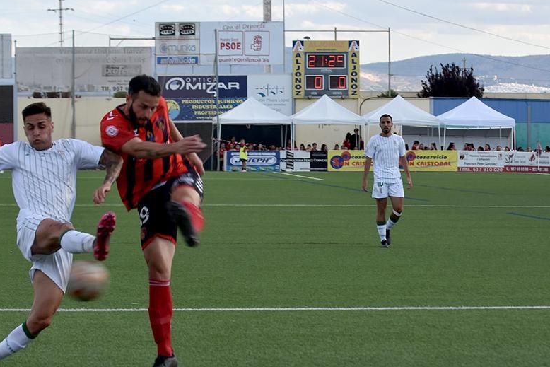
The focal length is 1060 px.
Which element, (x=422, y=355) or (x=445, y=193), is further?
(x=445, y=193)

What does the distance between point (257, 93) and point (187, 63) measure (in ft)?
32.0

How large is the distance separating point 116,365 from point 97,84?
59524mm

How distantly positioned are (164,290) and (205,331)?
160 centimetres

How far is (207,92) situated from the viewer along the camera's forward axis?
205ft

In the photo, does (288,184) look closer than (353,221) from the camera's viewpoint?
No

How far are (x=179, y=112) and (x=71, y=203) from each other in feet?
180

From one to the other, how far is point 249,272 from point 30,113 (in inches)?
243

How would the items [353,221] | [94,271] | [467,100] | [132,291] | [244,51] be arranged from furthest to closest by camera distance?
[244,51], [467,100], [353,221], [132,291], [94,271]

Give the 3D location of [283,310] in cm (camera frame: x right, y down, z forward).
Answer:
(8, 116, 970)

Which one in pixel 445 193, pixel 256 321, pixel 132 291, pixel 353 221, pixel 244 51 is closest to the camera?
pixel 256 321

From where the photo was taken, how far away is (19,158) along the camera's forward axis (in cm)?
685

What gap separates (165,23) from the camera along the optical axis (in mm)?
74161

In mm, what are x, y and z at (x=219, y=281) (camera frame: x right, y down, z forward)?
(-618, 1094, 11821)

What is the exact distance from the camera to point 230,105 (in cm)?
6409

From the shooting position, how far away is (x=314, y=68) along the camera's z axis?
6670 cm

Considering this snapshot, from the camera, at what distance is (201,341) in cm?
816

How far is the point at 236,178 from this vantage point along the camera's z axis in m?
42.1

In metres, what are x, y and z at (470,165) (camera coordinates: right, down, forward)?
(9.70, -0.88, 52.60)

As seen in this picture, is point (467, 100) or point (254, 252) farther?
point (467, 100)

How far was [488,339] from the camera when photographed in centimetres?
820

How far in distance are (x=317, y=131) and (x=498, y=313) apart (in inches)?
2181

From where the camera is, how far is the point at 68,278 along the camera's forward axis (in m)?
6.80
